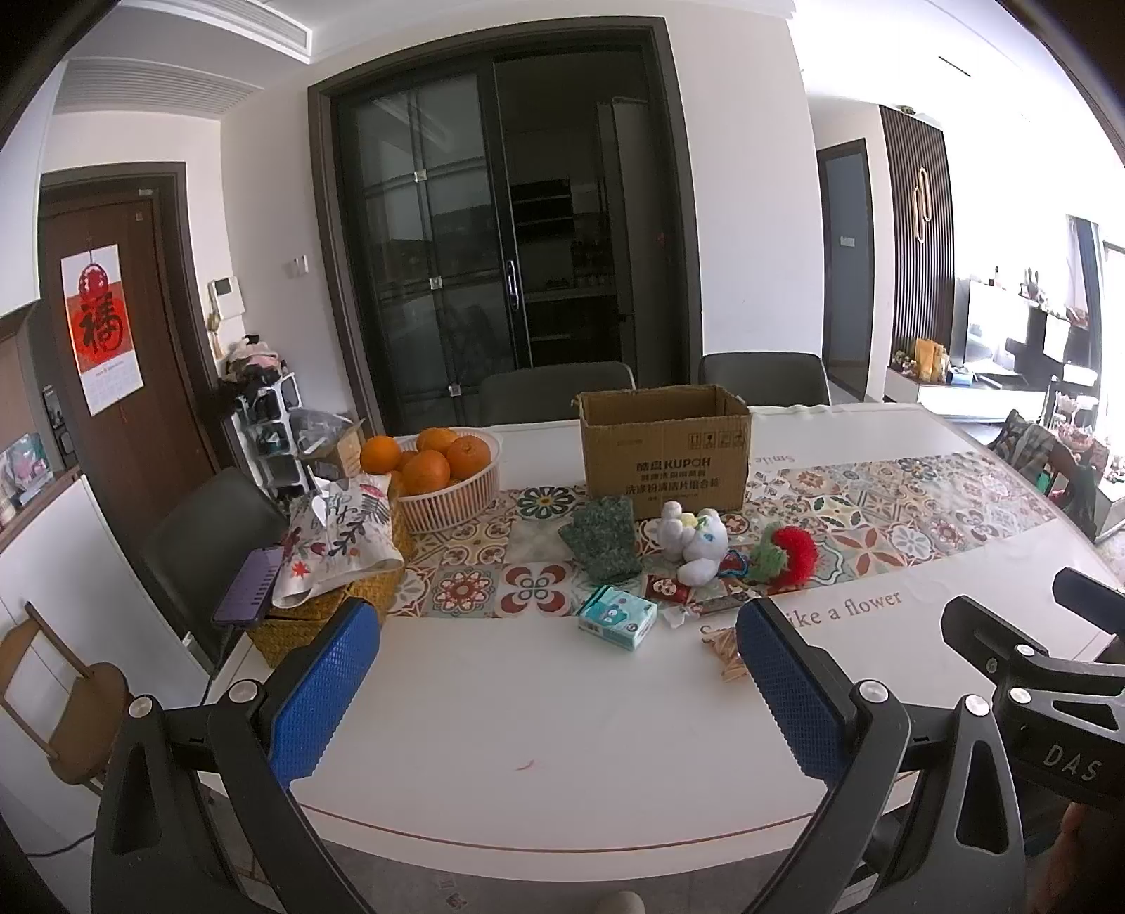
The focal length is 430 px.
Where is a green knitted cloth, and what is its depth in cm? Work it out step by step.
Location: (602, 538)
Opposite edges: (568, 547), (637, 536)
Apparent span = √((637 - 568)² + (547 - 536)²) = 70 px
Physical span ≈ 8.9 cm
Distance = focal length × physical span / apparent span = 430 × 8.9 / 70 = 54.7 cm
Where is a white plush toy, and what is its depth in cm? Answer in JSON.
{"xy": [693, 545], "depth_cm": 48.4}
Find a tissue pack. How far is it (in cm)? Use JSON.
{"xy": [617, 619], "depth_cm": 42.5}
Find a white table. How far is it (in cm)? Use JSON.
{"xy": [563, 739], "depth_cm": 33.8}
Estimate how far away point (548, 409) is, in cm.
99.2
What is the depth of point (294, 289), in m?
1.576
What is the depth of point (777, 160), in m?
1.233
